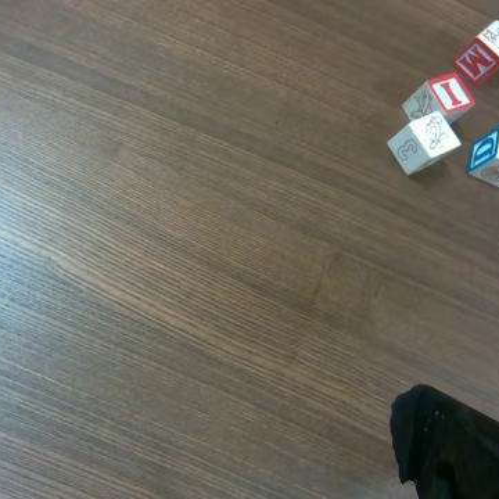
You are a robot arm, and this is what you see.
Determine whether the pale cube located at <423, 143> is within 72 cm of the end-effector fingertips. -> yes
Give the horizontal offset in the image from the fingertips to the top block located at <496, 43>. In centimetres, please. No need to be exact. -> 24 cm right
How much reach is still needed along the approach axis to get level with the top block located at <496, 43>? In centimetres, please. No need to be exact. -> approx. 32 cm
